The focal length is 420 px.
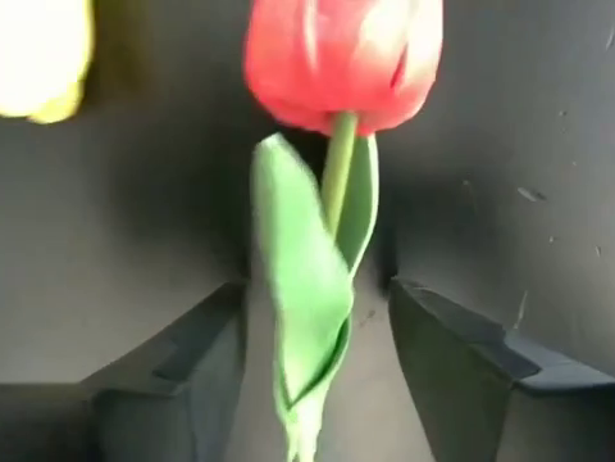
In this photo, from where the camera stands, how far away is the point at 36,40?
78mm

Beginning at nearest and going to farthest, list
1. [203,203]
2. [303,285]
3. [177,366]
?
[177,366]
[303,285]
[203,203]

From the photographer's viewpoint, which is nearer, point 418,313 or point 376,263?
point 418,313

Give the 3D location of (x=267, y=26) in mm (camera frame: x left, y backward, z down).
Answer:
(6, -64, -32)

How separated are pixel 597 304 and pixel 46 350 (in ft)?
0.543

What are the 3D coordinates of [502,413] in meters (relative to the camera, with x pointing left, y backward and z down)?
(-0.029, -0.062, 0.027)

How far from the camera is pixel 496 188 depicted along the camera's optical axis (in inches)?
4.41

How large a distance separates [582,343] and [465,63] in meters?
0.090

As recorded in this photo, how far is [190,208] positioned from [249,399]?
0.064m

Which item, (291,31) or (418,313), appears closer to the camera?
(291,31)

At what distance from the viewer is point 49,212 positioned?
11.2cm

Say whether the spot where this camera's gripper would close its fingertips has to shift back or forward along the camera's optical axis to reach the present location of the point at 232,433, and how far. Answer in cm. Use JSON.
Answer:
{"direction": "forward", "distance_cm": 2.6}

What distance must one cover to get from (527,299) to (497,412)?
69 millimetres

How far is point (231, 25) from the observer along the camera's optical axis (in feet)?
0.324

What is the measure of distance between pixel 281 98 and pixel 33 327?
10.8cm

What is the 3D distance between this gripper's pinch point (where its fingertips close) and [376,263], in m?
0.018

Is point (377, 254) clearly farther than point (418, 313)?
Yes

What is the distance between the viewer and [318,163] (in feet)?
0.341

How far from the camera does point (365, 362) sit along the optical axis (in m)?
0.128

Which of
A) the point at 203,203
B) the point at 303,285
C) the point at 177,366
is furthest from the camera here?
the point at 203,203

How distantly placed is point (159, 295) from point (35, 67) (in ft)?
0.217

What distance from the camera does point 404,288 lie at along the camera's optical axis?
0.098m

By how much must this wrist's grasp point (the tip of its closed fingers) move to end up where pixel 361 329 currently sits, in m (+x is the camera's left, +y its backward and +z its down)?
(-0.010, -0.015, 0.010)

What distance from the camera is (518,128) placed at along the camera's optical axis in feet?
0.352

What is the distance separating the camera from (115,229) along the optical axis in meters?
0.114

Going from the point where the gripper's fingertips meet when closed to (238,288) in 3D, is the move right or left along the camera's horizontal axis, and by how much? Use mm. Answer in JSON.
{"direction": "left", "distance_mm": 22}

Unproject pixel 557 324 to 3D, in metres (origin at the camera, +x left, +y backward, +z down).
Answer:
(-0.074, -0.125, 0.027)
